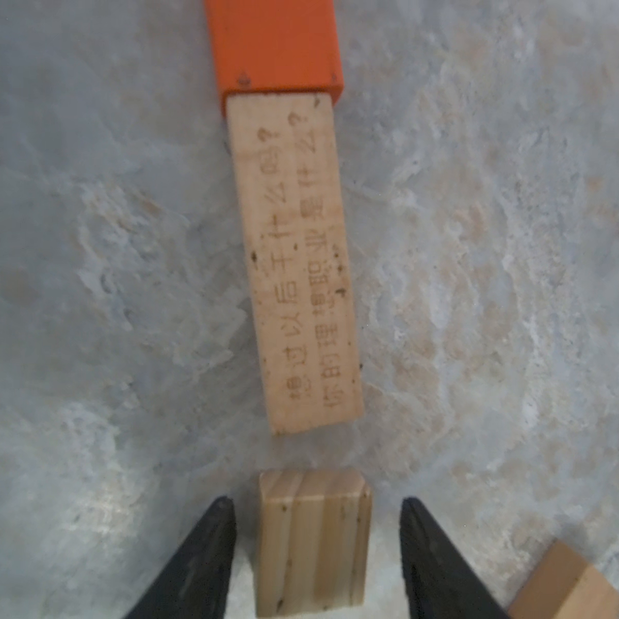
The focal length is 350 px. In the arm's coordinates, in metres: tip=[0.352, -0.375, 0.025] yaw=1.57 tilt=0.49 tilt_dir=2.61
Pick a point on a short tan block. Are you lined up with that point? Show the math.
Short tan block: at (312, 546)
Where the gripper would land: (319, 510)
Offset right in the image ≈ -0.003 m
Offset up in the image ≈ -0.006 m
Image right, in the arm's axes = (cos(yaw), sin(yaw)) = (cos(1.57), sin(1.57)) = (0.001, 1.000)
Image up, in the arm's axes = (-sin(yaw), cos(yaw)) = (-1.000, 0.001)
Move = offset right · image right + offset up · image up = -0.003 · (0.001, 1.000) + (-0.006) · (-1.000, 0.001) = (0.006, -0.003) m
Goal = tip + move = (0.352, -0.375) + (0.006, -0.003) = (0.358, -0.378) m
Length of the move = √(0.006² + (-0.003)²) = 0.007 m
Lined up (within 0.02 m)? 0.007 < 0.02, so yes
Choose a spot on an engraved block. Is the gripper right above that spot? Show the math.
Engraved block: at (296, 262)
Where the gripper would land: (319, 510)
Offset right in the image ≈ -0.007 m
Offset up in the image ≈ 0.063 m
Image right, in the arm's axes = (cos(yaw), sin(yaw)) = (cos(1.57), sin(1.57)) = (0.001, 1.000)
Image up, in the arm's axes = (-sin(yaw), cos(yaw)) = (-1.000, 0.001)
Move = offset right · image right + offset up · image up = -0.007 · (0.001, 1.000) + 0.063 · (-1.000, 0.001) = (-0.063, -0.007) m
Goal = tip + move = (0.352, -0.375) + (-0.063, -0.007) = (0.289, -0.382) m
Length of the move = √((-0.063)² + (-0.007)²) = 0.063 m
Lined up (within 0.02 m)? 0.063 ≥ 0.02, so no
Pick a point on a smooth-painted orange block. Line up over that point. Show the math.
Smooth-painted orange block: at (272, 43)
Where the gripper would land: (319, 510)
Offset right in the image ≈ -0.013 m
Offset up in the image ≈ 0.108 m
Image right, in the arm's axes = (cos(yaw), sin(yaw)) = (cos(1.57), sin(1.57)) = (0.001, 1.000)
Image up, in the arm's axes = (-sin(yaw), cos(yaw)) = (-1.000, 0.001)
Move = offset right · image right + offset up · image up = -0.013 · (0.001, 1.000) + 0.108 · (-1.000, 0.001) = (-0.108, -0.013) m
Goal = tip + move = (0.352, -0.375) + (-0.108, -0.013) = (0.244, -0.388) m
Length of the move = √((-0.108)² + (-0.013)²) = 0.109 m
Lined up before the move (within 0.02 m)? 0.109 ≥ 0.02, so no
